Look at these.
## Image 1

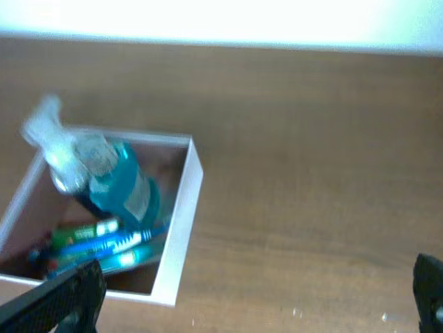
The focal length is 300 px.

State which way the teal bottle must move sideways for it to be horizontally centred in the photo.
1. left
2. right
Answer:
2
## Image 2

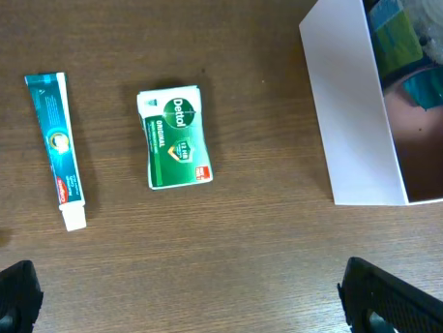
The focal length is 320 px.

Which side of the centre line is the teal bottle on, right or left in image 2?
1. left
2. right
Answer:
2
